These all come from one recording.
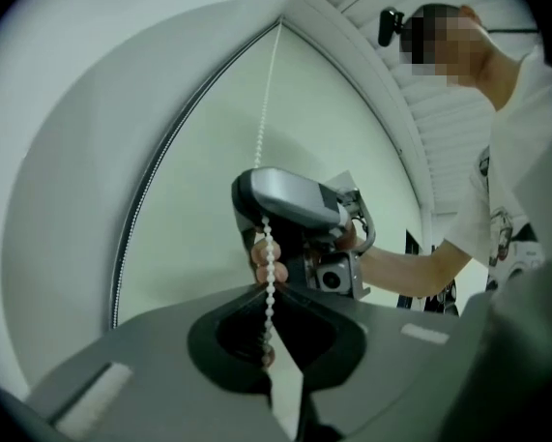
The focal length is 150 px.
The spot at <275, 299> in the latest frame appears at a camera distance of 92 millimetres.
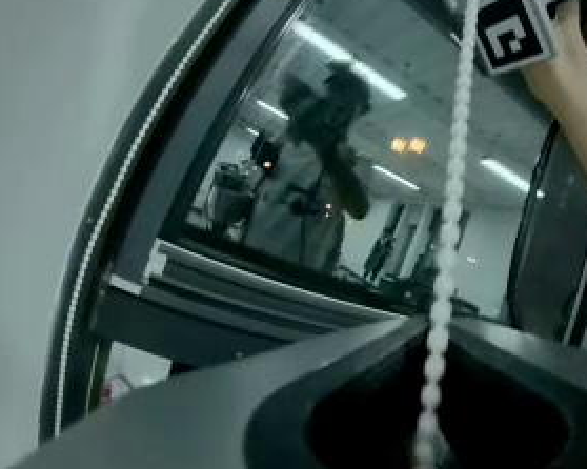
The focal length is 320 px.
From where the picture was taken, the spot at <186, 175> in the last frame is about 332 millimetres away.
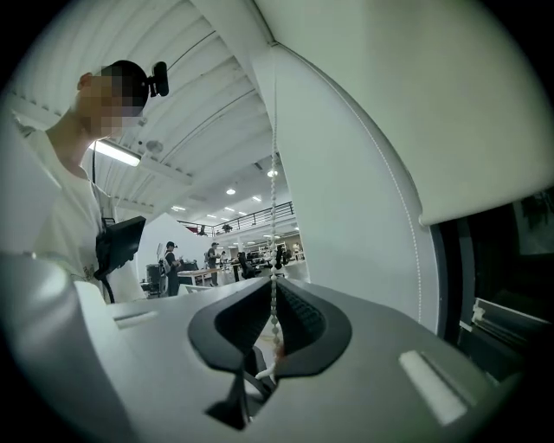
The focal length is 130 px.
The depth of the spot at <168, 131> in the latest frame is 1143 millimetres.
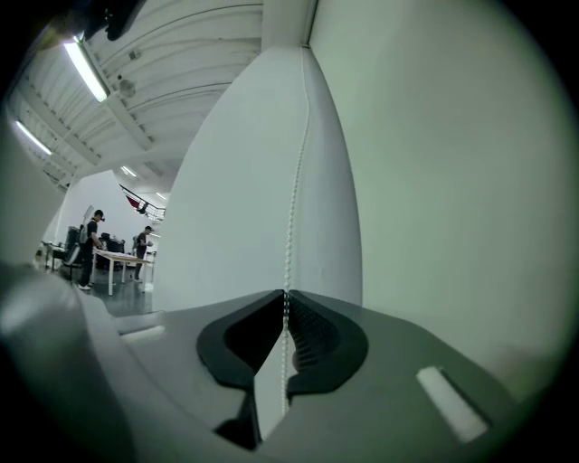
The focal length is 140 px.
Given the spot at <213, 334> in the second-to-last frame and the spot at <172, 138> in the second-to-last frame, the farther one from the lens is the spot at <172, 138> in the second-to-last frame.
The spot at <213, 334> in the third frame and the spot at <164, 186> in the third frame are 3085 millimetres apart.
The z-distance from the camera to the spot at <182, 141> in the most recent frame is 1373 millimetres.
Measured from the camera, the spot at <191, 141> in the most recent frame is 1393 millimetres away.
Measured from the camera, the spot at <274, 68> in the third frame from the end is 351 millimetres away.
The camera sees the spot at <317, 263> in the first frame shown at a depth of 152 millimetres.
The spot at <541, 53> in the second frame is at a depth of 126 millimetres.
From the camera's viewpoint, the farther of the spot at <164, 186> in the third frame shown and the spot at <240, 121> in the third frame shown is the spot at <164, 186> in the third frame shown.
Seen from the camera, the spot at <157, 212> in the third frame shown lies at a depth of 2540 millimetres.
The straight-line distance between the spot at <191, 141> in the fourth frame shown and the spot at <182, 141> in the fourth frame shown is 151 millimetres.
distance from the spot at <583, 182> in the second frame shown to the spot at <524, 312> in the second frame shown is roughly 332 millimetres
